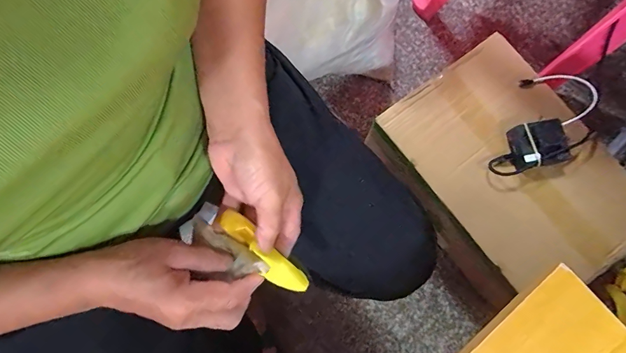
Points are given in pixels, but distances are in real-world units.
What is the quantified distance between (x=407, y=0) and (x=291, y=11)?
43.2 cm

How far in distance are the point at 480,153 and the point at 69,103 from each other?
616 mm

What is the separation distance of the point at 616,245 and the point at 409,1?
2.138 ft

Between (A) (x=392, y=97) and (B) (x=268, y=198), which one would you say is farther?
(A) (x=392, y=97)

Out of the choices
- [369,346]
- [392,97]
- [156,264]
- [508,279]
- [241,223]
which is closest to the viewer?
[156,264]

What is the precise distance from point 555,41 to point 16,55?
1009 millimetres

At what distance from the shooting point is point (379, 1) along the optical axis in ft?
2.075

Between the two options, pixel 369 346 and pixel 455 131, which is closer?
pixel 455 131

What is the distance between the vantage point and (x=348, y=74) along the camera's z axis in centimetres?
86.5

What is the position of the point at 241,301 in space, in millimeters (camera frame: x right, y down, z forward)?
(-61, 107, 331)

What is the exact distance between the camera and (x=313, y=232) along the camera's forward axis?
27.65 inches

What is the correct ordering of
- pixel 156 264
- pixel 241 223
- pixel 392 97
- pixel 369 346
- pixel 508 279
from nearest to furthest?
pixel 156 264 < pixel 241 223 < pixel 508 279 < pixel 369 346 < pixel 392 97

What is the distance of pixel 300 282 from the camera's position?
357 millimetres

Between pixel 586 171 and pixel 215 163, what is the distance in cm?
65.9

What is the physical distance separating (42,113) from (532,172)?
0.684 m

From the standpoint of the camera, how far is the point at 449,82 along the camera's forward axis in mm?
672

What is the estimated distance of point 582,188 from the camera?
2.150 feet

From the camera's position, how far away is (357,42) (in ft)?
2.268

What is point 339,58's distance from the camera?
0.715 metres

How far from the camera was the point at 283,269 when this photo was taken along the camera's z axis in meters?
0.348

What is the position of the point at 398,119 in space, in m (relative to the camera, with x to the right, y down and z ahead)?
(0.149, -0.099, 0.672)

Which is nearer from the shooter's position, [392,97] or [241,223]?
[241,223]

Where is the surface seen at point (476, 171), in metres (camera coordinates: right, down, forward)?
(0.278, -0.009, 0.657)
